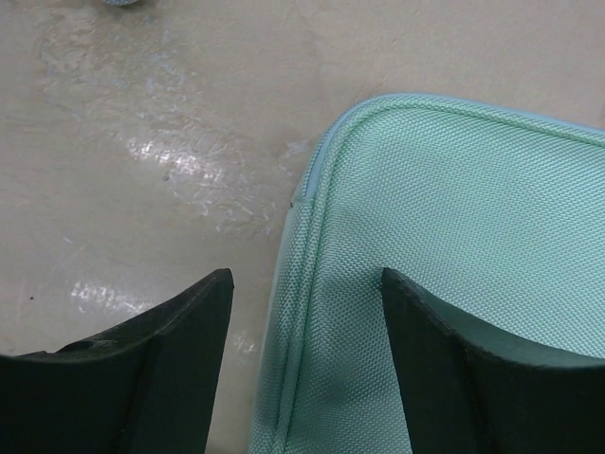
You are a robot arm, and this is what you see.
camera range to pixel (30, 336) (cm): 22.3
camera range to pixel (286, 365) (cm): 14.9
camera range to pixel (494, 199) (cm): 16.6
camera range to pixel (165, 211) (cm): 22.9
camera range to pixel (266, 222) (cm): 23.3
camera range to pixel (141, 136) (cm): 22.9
